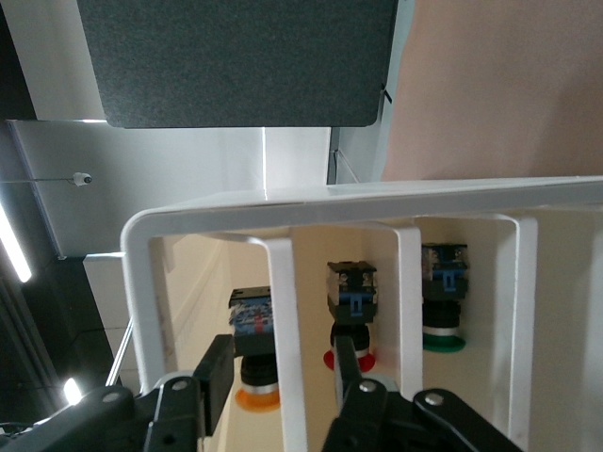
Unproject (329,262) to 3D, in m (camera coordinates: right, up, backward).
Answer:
(0.019, -0.025, -0.278)

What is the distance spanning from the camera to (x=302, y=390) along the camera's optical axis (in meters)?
0.189

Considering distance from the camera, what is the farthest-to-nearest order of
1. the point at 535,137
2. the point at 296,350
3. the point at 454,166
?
the point at 454,166 → the point at 535,137 → the point at 296,350

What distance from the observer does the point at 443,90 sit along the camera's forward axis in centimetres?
45.2

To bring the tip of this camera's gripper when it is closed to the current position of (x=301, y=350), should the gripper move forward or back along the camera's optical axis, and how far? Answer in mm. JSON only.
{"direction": "forward", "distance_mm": 21}

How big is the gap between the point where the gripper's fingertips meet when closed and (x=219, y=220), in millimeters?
72

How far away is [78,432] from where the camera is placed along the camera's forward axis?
3.70 inches

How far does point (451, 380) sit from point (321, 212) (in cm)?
19.4

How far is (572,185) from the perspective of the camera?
18.7cm

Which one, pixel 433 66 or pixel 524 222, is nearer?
pixel 524 222

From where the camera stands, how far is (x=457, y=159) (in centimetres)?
42.7

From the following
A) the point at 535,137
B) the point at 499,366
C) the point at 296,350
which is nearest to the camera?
the point at 296,350

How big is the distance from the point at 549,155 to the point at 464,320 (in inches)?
6.03

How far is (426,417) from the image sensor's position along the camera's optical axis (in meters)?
0.101

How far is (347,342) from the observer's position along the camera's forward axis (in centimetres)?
15.1

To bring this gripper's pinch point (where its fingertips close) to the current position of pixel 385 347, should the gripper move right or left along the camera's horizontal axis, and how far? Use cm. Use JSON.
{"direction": "right", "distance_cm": 6.4}

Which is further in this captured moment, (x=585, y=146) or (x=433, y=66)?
(x=433, y=66)

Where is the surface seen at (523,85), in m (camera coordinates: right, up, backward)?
(0.194, 0.128, -0.320)

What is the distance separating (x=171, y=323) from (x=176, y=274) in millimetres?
27

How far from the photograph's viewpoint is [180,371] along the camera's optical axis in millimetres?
127

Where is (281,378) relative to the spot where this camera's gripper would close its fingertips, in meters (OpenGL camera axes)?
(-0.002, -0.014, -0.022)

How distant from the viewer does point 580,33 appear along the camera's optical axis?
26.4cm

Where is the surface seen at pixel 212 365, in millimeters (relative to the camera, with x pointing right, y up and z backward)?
(-34, -50, -133)

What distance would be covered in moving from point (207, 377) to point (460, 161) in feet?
1.275

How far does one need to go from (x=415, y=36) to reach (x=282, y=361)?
0.509 m

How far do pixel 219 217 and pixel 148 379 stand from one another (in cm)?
8.5

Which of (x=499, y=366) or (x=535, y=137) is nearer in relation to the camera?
(x=499, y=366)
